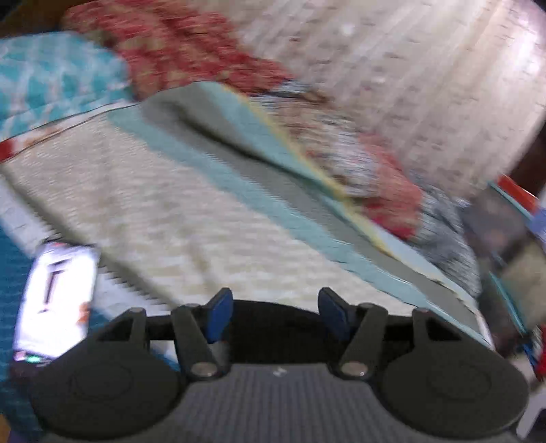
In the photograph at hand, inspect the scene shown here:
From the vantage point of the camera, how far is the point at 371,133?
1261 millimetres

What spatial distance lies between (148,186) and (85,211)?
114 millimetres

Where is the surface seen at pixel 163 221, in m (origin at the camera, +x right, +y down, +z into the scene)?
(-0.150, -0.018, 0.305)

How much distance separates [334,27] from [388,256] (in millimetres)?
1150

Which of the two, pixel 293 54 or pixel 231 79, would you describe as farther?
pixel 293 54

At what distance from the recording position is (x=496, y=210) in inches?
40.61

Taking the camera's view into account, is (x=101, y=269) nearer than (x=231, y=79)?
Yes

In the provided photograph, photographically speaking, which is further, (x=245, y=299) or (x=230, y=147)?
(x=230, y=147)

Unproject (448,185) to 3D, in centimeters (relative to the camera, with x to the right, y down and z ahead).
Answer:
(105.0, -31.5, 132.0)

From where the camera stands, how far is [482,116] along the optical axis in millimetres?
1038

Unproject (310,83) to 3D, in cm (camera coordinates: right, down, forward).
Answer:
(15.6, -78.6, 114.8)

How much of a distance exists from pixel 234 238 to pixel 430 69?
140.8 centimetres

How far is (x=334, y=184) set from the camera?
2.234 ft

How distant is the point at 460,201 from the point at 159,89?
1.672m

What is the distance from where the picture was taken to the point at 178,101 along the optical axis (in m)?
0.564

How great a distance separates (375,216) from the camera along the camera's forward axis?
2.469ft

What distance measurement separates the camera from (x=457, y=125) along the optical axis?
1.114 metres

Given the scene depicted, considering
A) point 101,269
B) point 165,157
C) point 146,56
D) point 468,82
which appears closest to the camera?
point 101,269

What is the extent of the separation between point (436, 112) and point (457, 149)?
0.266m

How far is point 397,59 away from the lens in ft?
3.263

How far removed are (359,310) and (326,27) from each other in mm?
1402

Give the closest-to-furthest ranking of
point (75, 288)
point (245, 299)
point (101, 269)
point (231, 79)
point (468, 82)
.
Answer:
1. point (75, 288)
2. point (101, 269)
3. point (245, 299)
4. point (231, 79)
5. point (468, 82)

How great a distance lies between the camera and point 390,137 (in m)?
1.254
